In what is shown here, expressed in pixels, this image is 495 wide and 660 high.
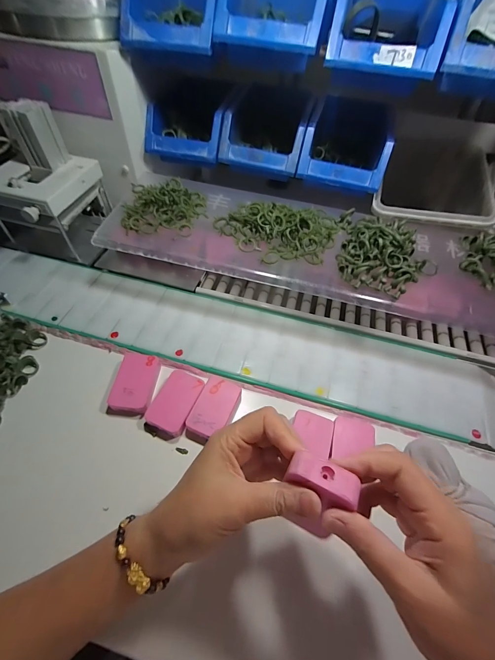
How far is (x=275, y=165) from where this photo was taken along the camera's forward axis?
0.45 meters

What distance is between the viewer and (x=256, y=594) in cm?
27.2

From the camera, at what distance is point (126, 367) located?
0.37m

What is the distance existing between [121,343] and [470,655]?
415 mm

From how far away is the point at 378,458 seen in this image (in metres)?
0.19

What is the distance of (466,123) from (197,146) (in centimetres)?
42.9

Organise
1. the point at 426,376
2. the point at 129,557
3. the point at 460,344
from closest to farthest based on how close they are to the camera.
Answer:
the point at 129,557 < the point at 426,376 < the point at 460,344

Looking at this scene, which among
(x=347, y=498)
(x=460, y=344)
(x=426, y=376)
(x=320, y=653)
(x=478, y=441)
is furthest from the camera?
(x=460, y=344)

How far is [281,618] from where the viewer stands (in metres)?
0.26

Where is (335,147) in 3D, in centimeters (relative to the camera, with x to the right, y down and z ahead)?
(15.6, -32.3, 53.2)

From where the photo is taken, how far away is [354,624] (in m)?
0.26

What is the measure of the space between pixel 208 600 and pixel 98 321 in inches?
13.69

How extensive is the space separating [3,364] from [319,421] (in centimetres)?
39.0

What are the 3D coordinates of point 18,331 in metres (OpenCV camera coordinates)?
(-0.309, 0.002, 0.405)

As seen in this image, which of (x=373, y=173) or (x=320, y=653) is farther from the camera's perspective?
(x=373, y=173)

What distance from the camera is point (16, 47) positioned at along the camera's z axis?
0.41 meters

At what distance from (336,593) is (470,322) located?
0.35 meters

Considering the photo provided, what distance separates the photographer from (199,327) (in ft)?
1.41

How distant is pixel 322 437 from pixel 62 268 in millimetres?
468

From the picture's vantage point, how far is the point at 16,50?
0.41 metres

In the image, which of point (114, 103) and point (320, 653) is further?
point (114, 103)

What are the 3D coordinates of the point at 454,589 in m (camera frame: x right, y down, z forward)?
(0.111, 0.138, 0.160)

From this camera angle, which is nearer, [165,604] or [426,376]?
[165,604]
